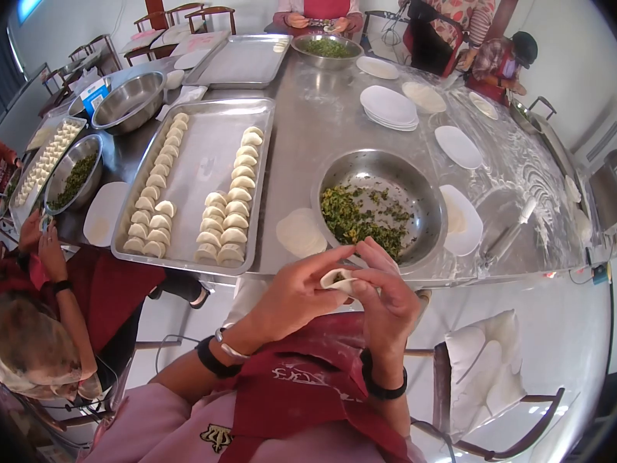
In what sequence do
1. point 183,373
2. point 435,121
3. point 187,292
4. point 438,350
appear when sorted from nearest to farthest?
point 183,373
point 438,350
point 435,121
point 187,292

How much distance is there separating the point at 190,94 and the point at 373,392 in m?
0.90

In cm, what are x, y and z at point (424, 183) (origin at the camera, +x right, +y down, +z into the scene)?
(26.6, -10.7, 49.1)

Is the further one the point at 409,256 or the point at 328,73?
the point at 328,73

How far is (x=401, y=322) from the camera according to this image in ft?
0.78

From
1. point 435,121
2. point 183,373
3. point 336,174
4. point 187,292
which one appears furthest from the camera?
point 187,292

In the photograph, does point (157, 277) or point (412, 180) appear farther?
point (157, 277)

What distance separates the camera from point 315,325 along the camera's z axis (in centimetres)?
57.8

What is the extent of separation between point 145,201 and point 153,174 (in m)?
0.08

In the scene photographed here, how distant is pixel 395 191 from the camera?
0.54m

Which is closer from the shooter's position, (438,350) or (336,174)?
(336,174)

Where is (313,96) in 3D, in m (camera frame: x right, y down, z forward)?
(0.017, -0.446, 0.690)

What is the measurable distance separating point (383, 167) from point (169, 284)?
3.025ft

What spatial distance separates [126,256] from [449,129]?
103.9 centimetres

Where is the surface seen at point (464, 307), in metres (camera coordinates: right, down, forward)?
(0.880, 0.436, 1.082)

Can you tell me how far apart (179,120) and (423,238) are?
733 millimetres

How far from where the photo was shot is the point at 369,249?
0.28 metres

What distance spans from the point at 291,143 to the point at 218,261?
36.0 centimetres

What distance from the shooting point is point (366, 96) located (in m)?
0.63

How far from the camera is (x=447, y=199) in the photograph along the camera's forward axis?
1.775 ft

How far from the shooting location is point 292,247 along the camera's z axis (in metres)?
0.48

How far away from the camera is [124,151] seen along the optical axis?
26.24 inches

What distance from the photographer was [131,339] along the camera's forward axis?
498 mm
